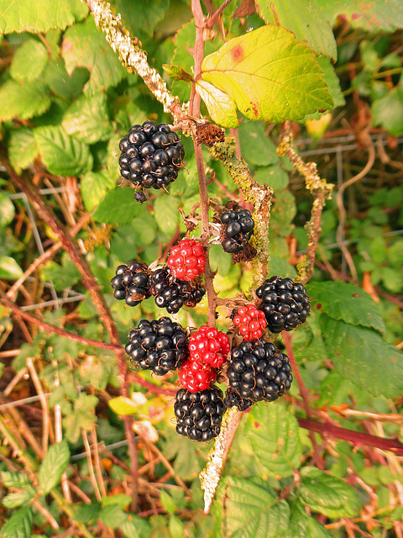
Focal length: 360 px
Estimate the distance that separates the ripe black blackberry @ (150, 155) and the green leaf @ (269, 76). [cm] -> 4.1 cm
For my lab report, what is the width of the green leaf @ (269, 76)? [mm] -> 26 mm
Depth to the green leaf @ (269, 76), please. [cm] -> 10.1 cm
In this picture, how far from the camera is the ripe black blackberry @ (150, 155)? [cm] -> 11.3 cm
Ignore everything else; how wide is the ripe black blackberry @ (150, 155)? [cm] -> 2.0 cm
